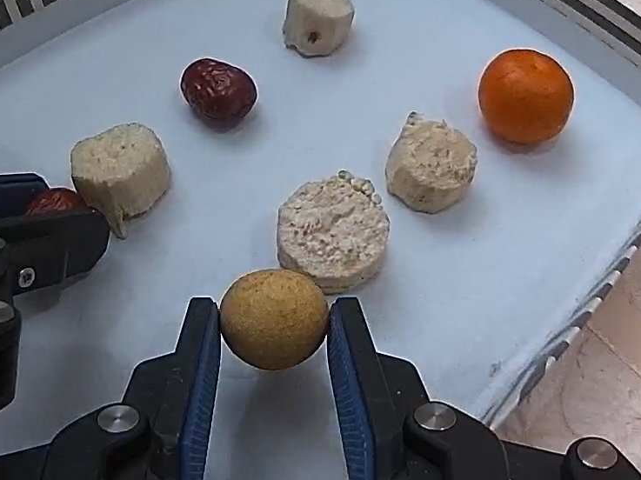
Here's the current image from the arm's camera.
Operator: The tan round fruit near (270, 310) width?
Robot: approx. 2.4 centimeters
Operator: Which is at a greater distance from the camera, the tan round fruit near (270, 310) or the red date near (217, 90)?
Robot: the red date
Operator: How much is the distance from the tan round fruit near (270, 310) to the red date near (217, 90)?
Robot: approx. 8.6 centimeters
